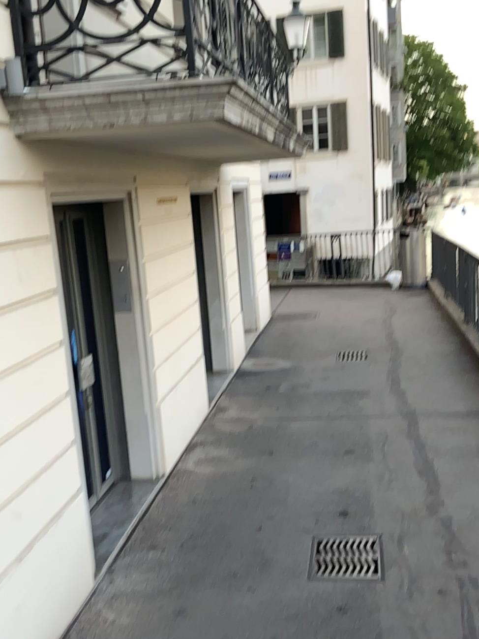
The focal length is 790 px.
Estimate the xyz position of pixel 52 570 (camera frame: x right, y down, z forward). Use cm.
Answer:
(-92, 124, 387)

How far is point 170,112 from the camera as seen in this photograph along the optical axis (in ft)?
12.2

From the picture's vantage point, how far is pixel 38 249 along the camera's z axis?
3.98m

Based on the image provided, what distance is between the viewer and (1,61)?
3.64 m

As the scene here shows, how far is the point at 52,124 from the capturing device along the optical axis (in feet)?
12.1

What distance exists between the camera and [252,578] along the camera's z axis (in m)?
4.32

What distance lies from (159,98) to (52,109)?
0.49 m

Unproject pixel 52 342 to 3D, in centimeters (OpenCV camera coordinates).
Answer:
(-96, 12, 408)

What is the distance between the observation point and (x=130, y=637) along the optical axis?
12.5ft

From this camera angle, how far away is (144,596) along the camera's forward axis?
4.18 m

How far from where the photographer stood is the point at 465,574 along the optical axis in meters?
4.17

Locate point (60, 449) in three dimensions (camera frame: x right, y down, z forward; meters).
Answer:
(-0.93, 0.67, 4.08)

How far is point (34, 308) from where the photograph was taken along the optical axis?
3880 millimetres
